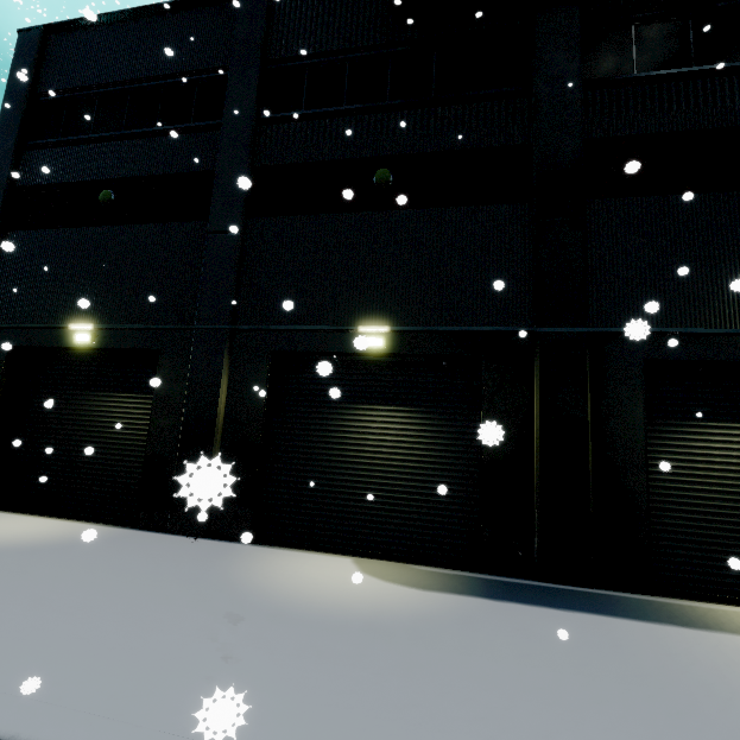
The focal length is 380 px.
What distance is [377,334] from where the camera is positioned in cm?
875

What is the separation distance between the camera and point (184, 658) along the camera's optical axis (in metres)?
4.13

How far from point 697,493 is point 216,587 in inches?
352

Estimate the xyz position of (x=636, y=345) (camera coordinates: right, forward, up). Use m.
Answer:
(5.36, 7.66, 0.49)

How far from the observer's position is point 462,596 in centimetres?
618

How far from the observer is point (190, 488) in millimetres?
849

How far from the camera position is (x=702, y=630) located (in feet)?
18.2

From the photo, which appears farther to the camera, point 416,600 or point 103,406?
point 103,406

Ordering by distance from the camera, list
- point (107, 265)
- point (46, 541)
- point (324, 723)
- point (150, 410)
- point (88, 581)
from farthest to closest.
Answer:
point (107, 265) > point (150, 410) > point (46, 541) > point (88, 581) > point (324, 723)

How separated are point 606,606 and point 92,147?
1693 centimetres

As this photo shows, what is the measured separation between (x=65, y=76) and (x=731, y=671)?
67.4 feet

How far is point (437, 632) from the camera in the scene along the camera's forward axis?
5.01 metres

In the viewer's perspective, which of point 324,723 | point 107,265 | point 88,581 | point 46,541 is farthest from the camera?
point 107,265

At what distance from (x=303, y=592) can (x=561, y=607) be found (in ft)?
13.5

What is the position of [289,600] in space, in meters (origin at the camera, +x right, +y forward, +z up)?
(-1.22, 5.68, -3.48)

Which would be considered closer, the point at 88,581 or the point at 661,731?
the point at 661,731

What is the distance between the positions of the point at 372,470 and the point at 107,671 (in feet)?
18.1

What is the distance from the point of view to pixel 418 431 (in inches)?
335

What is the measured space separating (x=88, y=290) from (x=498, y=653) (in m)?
12.5

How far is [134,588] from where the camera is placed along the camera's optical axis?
5.78 meters

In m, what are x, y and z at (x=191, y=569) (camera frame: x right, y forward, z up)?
(-3.13, 6.65, -3.52)

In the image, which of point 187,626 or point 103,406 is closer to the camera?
point 187,626

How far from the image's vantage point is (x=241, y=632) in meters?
4.72
